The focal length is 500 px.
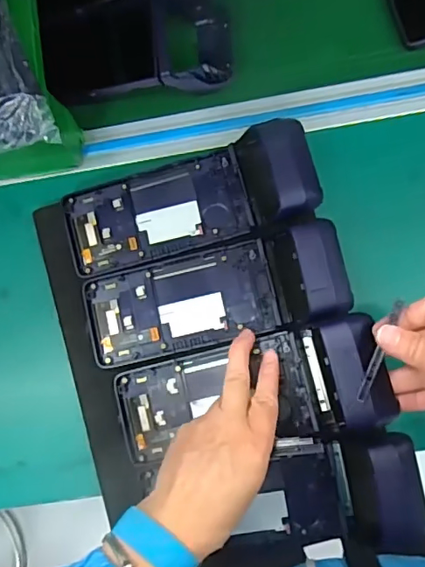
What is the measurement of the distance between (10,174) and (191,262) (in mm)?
191

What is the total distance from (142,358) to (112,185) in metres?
0.161

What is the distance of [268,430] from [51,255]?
0.258 meters

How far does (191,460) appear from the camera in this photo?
1.125 feet

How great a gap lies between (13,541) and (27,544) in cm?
3.5

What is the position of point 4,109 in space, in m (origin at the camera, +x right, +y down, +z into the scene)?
(-0.146, -0.122, 0.357)

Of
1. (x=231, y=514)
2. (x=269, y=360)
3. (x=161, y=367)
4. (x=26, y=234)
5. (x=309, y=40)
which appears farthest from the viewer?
(x=309, y=40)

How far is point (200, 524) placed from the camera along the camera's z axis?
320mm

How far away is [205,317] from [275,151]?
152mm

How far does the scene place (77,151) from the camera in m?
0.479

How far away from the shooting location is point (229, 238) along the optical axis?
446 mm

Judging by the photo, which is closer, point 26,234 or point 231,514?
point 231,514

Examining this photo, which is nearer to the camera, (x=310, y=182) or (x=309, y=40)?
(x=310, y=182)

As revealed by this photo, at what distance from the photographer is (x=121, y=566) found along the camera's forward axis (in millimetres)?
301

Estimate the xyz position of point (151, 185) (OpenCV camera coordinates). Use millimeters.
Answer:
(-56, -90, 461)

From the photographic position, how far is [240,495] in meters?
0.331

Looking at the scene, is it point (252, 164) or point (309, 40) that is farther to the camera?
point (309, 40)

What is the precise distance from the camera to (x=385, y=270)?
43.7 cm

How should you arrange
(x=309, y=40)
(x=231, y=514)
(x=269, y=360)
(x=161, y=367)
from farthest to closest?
(x=309, y=40), (x=161, y=367), (x=269, y=360), (x=231, y=514)

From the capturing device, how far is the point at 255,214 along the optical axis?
443mm

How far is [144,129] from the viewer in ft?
1.670

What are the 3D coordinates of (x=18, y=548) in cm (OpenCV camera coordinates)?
(-45.6, 62.3, 120.3)

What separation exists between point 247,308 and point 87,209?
17.3 cm
